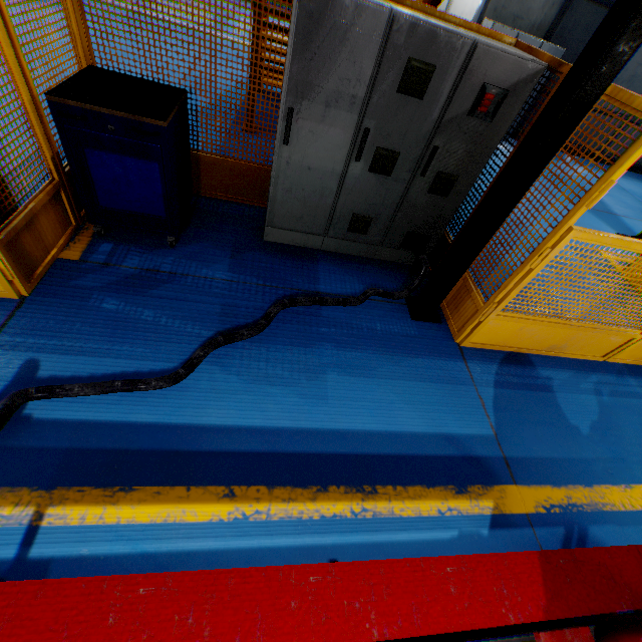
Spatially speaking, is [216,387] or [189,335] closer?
[216,387]

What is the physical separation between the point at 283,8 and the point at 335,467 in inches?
742

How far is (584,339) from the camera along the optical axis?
356 centimetres

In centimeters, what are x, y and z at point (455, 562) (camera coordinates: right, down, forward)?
(66, 119, 158)

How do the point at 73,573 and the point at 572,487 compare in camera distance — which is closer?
the point at 73,573

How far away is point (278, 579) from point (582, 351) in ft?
13.4

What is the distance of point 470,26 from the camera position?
2980 millimetres

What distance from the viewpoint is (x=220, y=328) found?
286 centimetres

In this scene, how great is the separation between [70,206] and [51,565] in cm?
289

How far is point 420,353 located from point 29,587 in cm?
301

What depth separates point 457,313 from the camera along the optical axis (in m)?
3.53

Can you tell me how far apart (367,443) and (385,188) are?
2.52 meters

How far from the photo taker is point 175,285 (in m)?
3.04

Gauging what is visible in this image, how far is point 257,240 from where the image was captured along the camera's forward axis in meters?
3.78

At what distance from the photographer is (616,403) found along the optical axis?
3486 millimetres

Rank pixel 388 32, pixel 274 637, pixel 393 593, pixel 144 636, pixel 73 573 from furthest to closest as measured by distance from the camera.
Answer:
1. pixel 388 32
2. pixel 73 573
3. pixel 393 593
4. pixel 274 637
5. pixel 144 636

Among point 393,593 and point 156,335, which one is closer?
point 393,593

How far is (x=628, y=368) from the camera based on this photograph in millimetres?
3938

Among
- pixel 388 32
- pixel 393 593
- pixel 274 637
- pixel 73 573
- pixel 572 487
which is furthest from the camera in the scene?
pixel 572 487

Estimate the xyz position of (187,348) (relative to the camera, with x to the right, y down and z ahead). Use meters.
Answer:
(-1.11, 0.23, 2.65)

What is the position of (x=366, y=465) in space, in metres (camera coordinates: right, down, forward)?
(0.34, 1.08, 2.39)

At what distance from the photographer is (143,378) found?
7.68 feet

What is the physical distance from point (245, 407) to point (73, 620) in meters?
1.39
